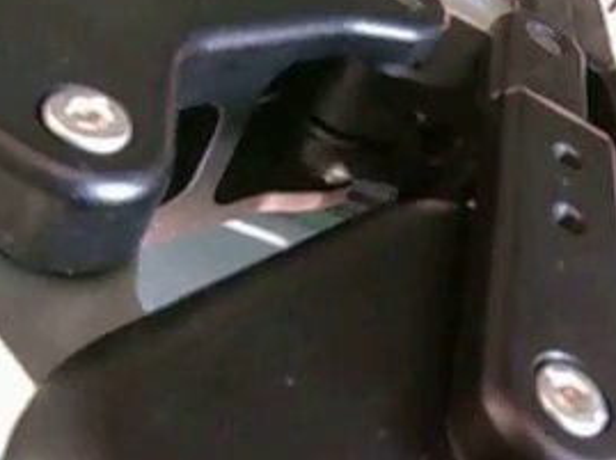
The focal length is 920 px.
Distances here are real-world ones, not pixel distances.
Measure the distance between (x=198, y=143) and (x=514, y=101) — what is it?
0.108 ft

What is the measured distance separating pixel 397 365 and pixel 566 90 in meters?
0.050

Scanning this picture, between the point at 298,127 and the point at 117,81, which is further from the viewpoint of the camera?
the point at 298,127

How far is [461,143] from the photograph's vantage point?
104mm

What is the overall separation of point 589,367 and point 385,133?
0.049 meters

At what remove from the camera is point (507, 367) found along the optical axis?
63 millimetres

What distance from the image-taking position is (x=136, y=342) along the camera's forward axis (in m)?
0.064

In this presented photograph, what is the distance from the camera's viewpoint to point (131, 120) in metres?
0.077

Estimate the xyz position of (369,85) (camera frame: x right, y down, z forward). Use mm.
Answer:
(7, -16, 106)

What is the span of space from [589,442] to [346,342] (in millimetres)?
19

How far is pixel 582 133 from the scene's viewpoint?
94mm

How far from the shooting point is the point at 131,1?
0.089 m

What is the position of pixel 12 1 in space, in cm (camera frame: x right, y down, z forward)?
(-2.5, -1.9, 8.3)

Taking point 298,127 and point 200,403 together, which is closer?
point 200,403

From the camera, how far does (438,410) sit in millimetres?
65

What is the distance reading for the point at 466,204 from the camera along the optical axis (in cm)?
9.0

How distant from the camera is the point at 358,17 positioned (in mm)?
102

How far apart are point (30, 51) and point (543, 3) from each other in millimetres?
74

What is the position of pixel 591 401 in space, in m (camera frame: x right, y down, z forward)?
(0.020, 0.012, 0.063)

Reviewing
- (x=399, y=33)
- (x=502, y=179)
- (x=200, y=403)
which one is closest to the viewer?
(x=200, y=403)

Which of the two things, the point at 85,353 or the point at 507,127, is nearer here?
the point at 85,353

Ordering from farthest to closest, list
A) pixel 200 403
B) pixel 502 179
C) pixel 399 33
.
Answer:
pixel 399 33 → pixel 502 179 → pixel 200 403
